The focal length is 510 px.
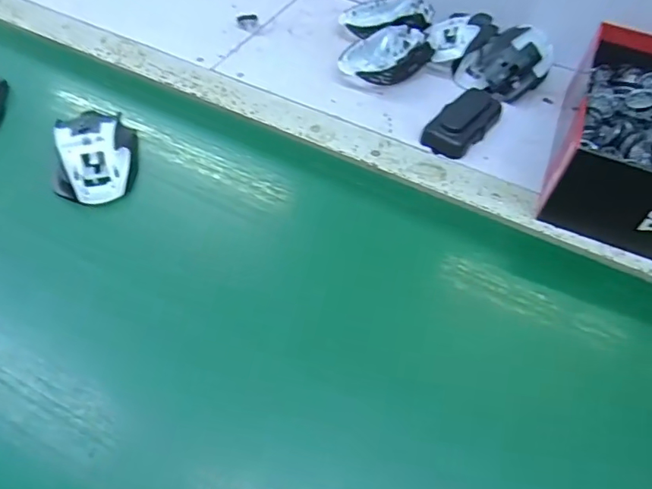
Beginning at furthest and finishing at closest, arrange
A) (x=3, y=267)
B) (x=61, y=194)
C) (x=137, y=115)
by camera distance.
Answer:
1. (x=137, y=115)
2. (x=61, y=194)
3. (x=3, y=267)

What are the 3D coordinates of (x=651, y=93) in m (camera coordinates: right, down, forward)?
(0.306, -0.142, 0.479)

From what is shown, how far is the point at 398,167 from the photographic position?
1.686 ft

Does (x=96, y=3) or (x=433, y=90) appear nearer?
(x=433, y=90)

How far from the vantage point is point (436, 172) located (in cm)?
51.2

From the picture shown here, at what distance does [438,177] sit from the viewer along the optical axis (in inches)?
20.03

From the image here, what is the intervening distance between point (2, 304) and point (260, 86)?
1.141ft

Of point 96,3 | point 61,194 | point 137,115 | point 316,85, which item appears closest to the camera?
point 61,194

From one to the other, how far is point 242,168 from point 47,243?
0.184 meters

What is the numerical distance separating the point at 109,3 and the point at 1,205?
1.200 feet

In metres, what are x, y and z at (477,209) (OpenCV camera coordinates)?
(0.146, -0.033, 0.490)

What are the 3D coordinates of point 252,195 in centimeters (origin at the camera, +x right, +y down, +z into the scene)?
(-6.9, -4.6, 48.0)

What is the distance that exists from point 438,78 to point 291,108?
0.624ft

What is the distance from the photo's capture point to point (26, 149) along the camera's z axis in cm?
49.4

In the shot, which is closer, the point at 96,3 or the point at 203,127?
the point at 203,127

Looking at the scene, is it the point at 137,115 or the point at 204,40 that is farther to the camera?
the point at 204,40

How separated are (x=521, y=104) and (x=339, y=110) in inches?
8.43

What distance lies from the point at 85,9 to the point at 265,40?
0.244 metres

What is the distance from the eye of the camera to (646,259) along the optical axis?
0.461 metres

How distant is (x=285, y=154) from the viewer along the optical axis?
521 millimetres

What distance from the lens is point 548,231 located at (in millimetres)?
473

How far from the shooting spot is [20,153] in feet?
1.613

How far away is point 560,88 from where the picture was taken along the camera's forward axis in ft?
2.033
